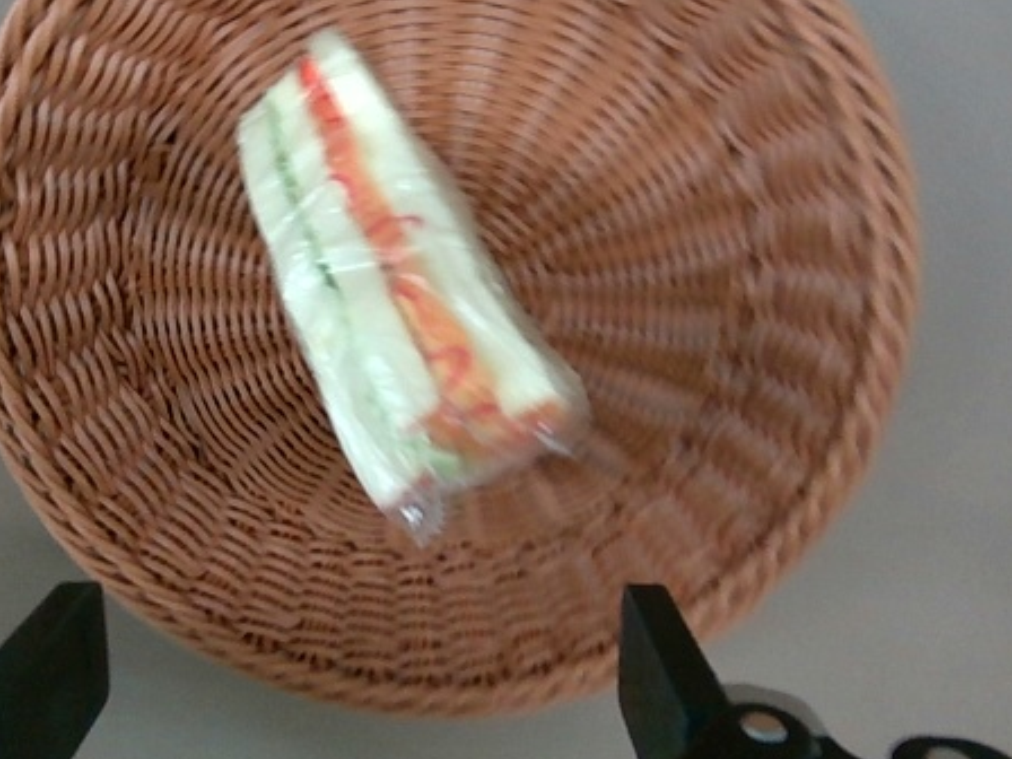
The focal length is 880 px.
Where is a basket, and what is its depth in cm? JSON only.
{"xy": [633, 66], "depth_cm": 28.2}
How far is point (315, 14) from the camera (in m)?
0.28
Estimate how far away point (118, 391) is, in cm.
31.4
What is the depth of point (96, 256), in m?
0.30
